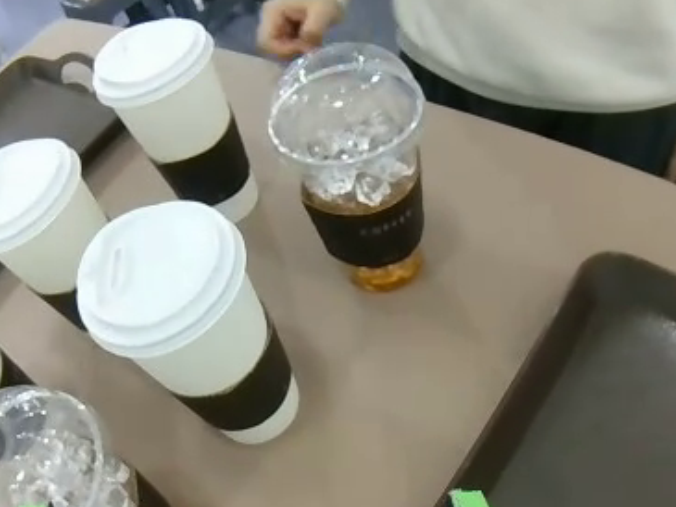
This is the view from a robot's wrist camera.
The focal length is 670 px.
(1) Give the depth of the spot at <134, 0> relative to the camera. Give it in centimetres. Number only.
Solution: 208.6
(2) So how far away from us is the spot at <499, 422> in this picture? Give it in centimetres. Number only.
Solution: 37.0
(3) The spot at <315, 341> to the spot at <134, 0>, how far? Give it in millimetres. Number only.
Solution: 1978
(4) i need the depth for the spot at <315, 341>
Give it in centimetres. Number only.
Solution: 46.5
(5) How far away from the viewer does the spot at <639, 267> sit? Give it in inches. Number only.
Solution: 16.2
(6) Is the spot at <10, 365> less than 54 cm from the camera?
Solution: Yes.
